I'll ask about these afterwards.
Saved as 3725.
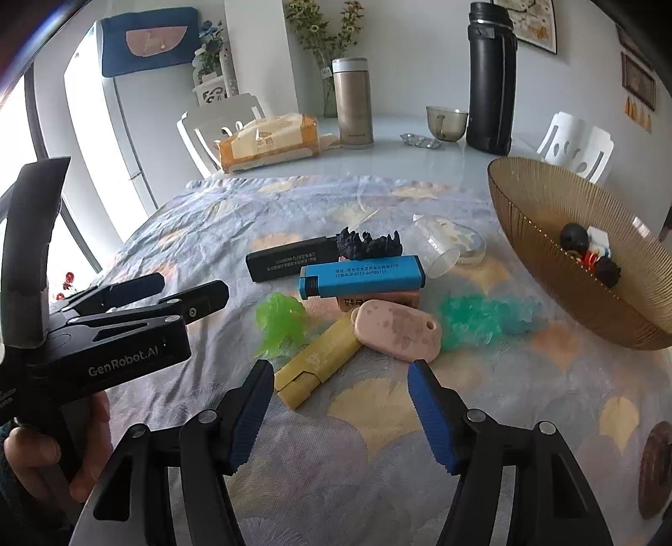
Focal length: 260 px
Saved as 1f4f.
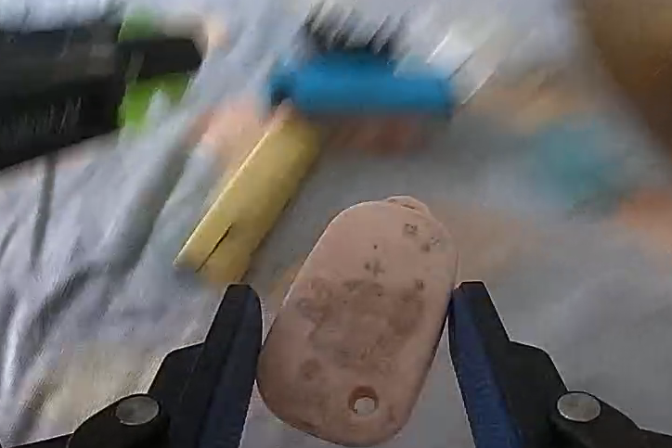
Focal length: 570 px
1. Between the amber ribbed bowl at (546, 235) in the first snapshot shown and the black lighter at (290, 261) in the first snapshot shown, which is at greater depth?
The black lighter sits farther back.
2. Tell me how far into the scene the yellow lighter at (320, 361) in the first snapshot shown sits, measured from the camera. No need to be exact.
Around 146mm.
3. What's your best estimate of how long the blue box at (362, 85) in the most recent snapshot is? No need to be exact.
It's about 76mm long.
